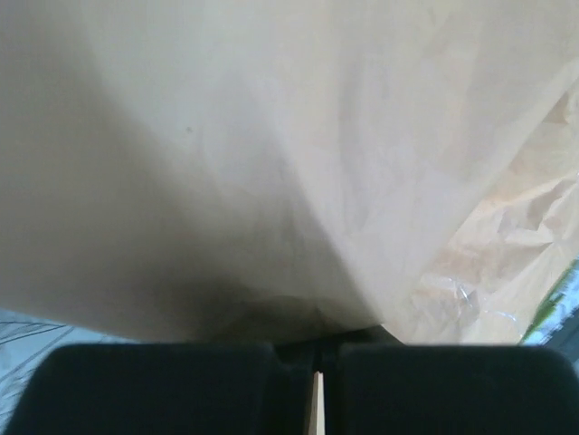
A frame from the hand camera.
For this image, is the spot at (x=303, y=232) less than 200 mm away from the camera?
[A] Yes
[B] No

A

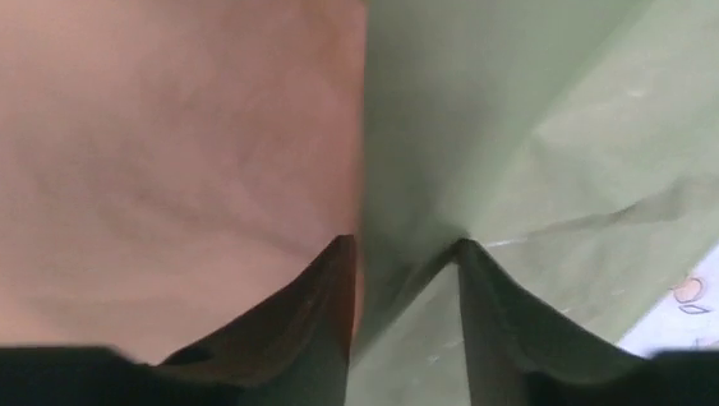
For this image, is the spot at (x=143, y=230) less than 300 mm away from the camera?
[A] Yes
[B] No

A

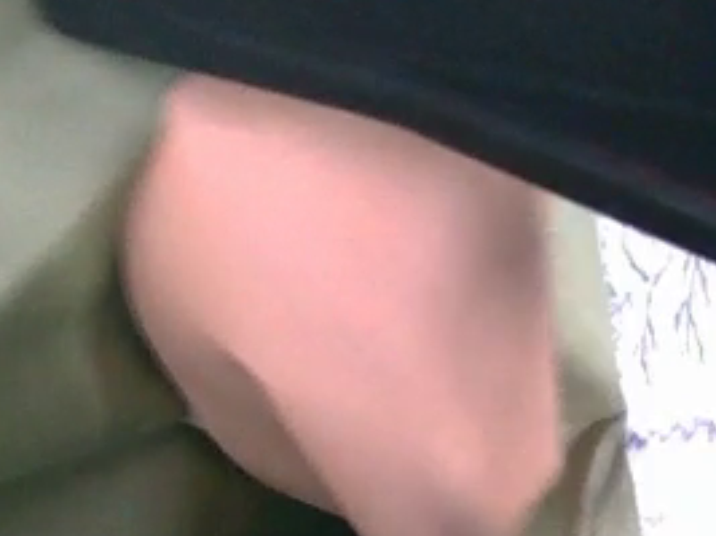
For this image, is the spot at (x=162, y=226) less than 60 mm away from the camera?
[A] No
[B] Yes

A

